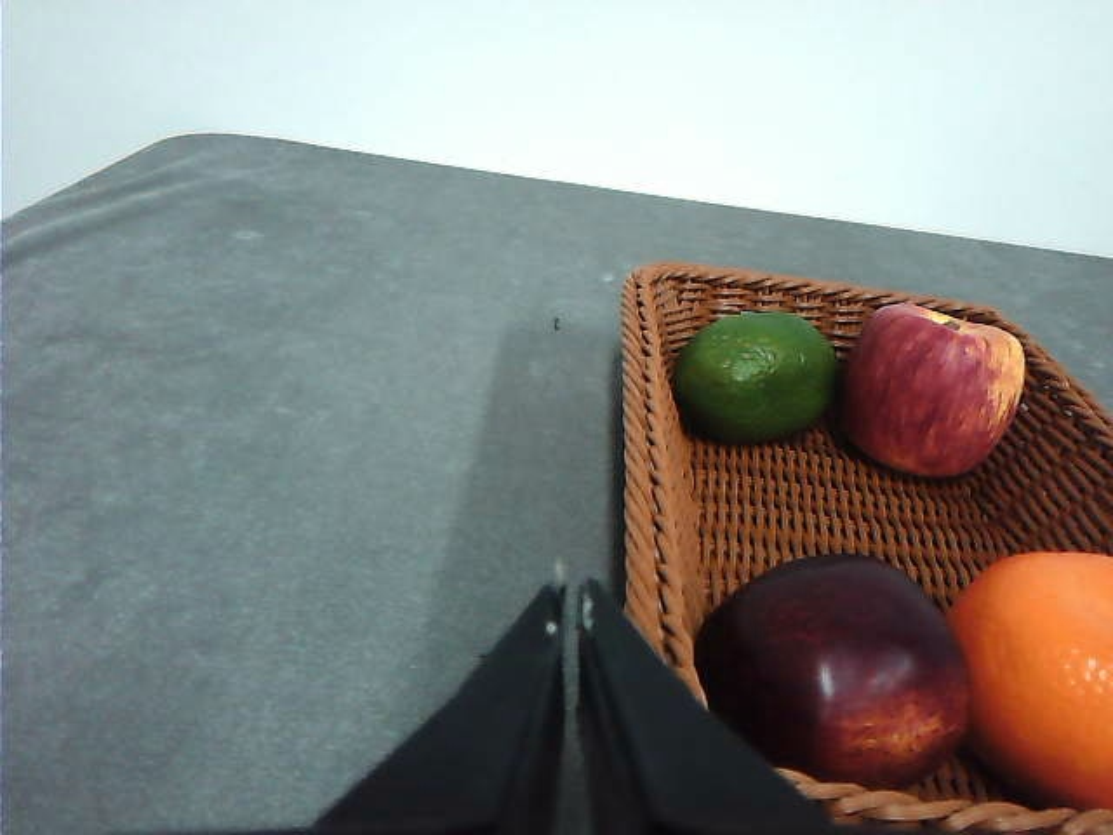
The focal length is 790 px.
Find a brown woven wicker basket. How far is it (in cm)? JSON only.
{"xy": [717, 514], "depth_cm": 32.0}
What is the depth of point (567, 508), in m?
0.328
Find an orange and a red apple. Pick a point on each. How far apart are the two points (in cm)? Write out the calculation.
Orange: at (1033, 618), depth ≈ 21.3 cm
Red apple: at (933, 378), depth ≈ 32.3 cm
Difference in the image plane ≈ 7.3 cm
Depth difference = 32.3 - 21.3 = 11.0 cm
Total distance = √(difference in the image plane² + depth difference²) = √(7.3² + 11.0²) = 13.2 cm
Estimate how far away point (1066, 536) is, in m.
0.305
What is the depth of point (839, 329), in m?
0.404
